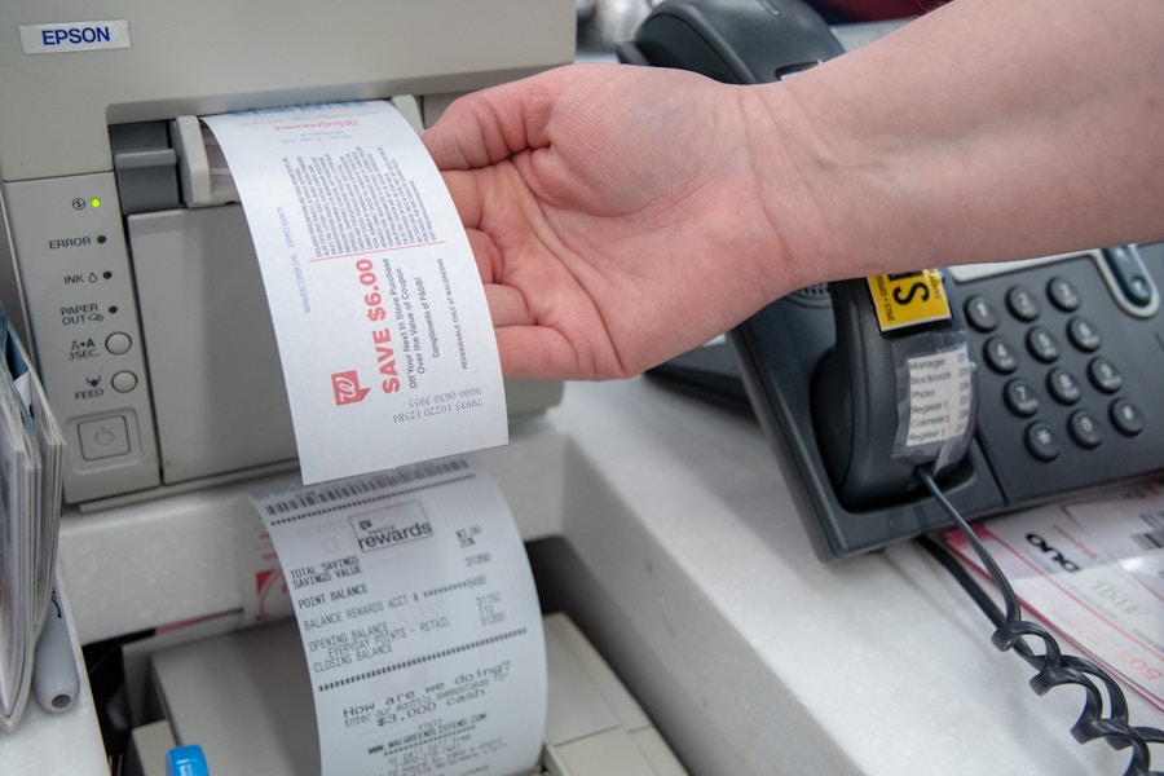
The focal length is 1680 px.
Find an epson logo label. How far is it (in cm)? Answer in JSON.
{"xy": [74, 36], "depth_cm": 59.0}
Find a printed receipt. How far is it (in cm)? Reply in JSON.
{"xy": [366, 289], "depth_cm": 58.7}
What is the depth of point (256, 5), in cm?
61.1
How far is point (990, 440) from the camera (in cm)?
70.8
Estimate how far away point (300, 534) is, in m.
0.660
